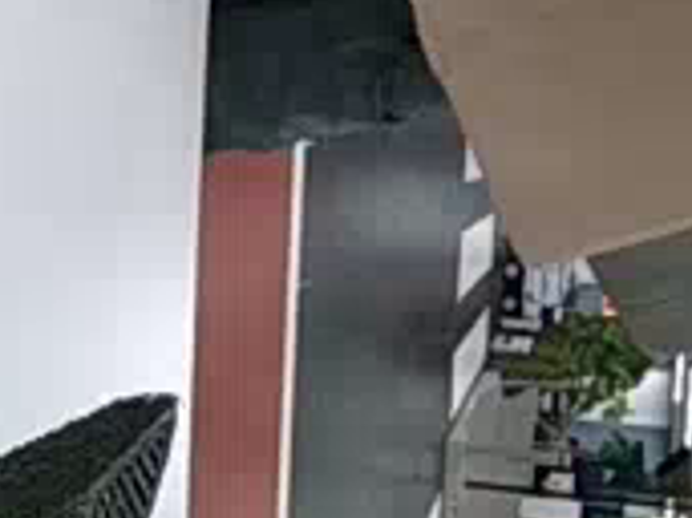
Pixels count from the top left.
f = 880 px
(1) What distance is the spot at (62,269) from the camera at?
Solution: Roughly 0.48 m
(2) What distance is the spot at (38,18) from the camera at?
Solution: Roughly 0.43 m
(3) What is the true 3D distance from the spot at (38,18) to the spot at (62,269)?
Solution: Roughly 0.12 m
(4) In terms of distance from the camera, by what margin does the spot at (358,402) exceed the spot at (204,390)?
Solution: Roughly 1.59 m
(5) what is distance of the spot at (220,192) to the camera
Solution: Roughly 2.67 m
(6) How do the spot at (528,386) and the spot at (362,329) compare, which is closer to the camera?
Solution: The spot at (362,329)
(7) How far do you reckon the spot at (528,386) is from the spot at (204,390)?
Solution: Roughly 6.75 m
